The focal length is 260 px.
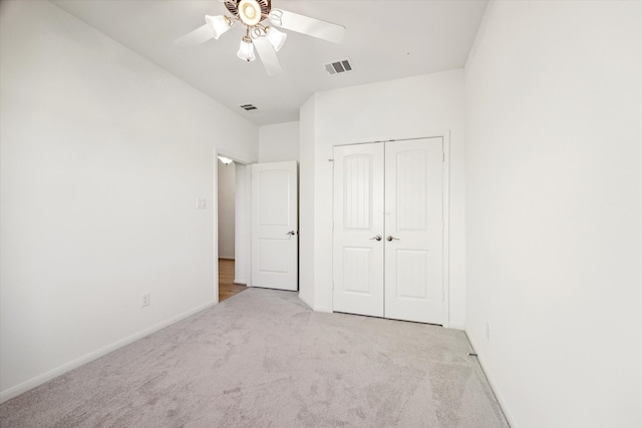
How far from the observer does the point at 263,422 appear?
149 cm

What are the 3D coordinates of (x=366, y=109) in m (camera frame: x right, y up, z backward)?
(0.54, 1.24, -3.06)

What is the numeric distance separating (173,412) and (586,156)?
2.37 m

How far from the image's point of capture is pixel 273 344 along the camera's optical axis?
240 cm

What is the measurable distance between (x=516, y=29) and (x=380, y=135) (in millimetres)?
1659

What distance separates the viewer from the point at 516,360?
1.40 m

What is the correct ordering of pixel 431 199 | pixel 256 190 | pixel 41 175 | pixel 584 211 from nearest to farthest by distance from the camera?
pixel 584 211
pixel 41 175
pixel 431 199
pixel 256 190

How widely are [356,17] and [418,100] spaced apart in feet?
3.98

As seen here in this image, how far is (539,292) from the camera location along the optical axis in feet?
3.80

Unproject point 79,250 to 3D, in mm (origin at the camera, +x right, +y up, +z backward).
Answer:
(-1912, -286, -2041)

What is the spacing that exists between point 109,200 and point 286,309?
2195mm

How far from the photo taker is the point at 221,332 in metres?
2.64

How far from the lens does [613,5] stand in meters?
0.72

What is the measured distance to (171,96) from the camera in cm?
284

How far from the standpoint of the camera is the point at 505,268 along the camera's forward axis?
5.20ft

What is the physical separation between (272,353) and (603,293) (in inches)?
85.4

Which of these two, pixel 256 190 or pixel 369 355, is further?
pixel 256 190

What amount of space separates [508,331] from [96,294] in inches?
120

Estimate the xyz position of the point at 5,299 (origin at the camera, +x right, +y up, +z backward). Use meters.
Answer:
(-2.04, -0.55, -1.66)

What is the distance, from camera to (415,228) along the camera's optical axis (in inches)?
114

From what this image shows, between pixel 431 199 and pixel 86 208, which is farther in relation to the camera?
pixel 431 199

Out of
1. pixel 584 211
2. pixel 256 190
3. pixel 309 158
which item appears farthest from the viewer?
pixel 256 190

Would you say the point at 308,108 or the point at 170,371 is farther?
the point at 308,108
